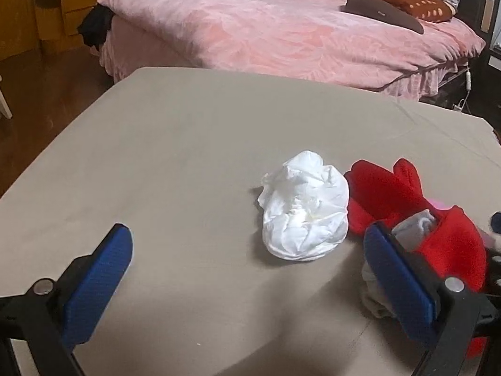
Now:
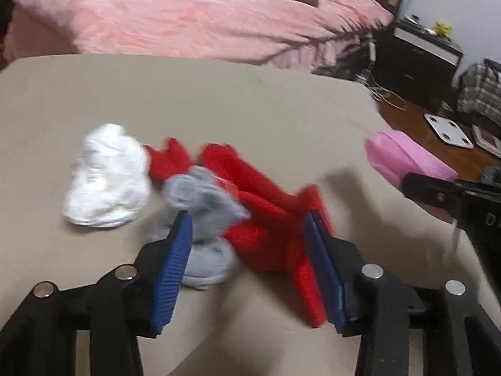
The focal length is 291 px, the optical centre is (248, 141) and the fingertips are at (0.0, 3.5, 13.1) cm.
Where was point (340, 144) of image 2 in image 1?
[486, 182]
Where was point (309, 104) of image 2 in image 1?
[453, 141]
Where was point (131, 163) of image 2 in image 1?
[339, 196]
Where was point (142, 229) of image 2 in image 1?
[352, 265]
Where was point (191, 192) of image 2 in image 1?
[431, 231]
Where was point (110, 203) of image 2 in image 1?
[324, 238]
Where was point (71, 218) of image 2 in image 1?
[276, 252]
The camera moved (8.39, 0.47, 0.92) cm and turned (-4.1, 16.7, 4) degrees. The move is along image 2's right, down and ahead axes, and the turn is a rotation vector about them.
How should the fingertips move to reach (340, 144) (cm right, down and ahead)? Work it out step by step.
In image 1: (486, 182)
Lens distortion: too large to triangulate
Depth by eye ≈ 29.2 cm
Right of the camera ≈ 9.7 cm
Down from the camera ≈ 0.4 cm
From the fingertips = (right, down, depth) − fingertips = (9.7, 0.4, 29.2) − (0.0, 3.5, 13.1) = (9.7, -3.1, 16.1) cm
Would closing now pinch that exact spot? no
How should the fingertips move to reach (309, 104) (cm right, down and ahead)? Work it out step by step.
In image 1: (453, 141)
Lens distortion: too large to triangulate
Depth by eye ≈ 35.2 cm
Right of the camera ≈ 7.6 cm
Down from the camera ≈ -4.5 cm
From the fingertips = (right, down, depth) − fingertips = (7.6, -4.5, 35.2) − (0.0, 3.5, 13.1) = (7.6, -8.0, 22.1) cm
Would closing now pinch that exact spot? no
